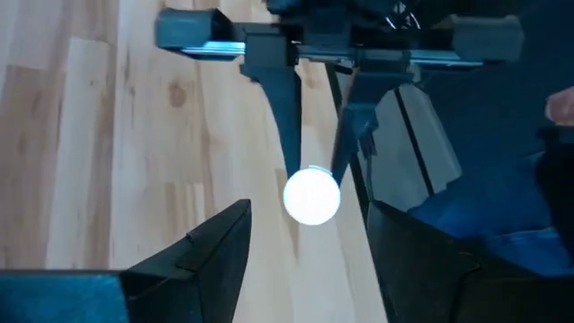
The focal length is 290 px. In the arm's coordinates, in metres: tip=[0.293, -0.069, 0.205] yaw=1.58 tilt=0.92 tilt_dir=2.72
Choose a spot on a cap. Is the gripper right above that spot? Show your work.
Cap: at (311, 195)
Spot straight below the gripper: (190, 272)
Error right in the picture ≈ 0.009 m
Error up in the picture ≈ 0.015 m
Picture right, in the arm's axes = (cos(yaw), sin(yaw)) = (cos(1.58), sin(1.58)) = (-0.009, 1.000)
Picture up, in the arm's axes = (-sin(yaw), cos(yaw)) = (-1.000, -0.009)
Move = error right * picture right + error up * picture up = 0.009 * (-0.009, 1.000) + 0.015 * (-1.000, -0.009) = (-0.015, 0.009) m
Target = tip + move = (0.293, -0.069) + (-0.015, 0.009) = (0.278, -0.060) m
Distance to move = sqrt((-0.015)^2 + 0.009^2) = 0.017 m
Lined up (within 0.02 m)? 0.017 < 0.02, so yes
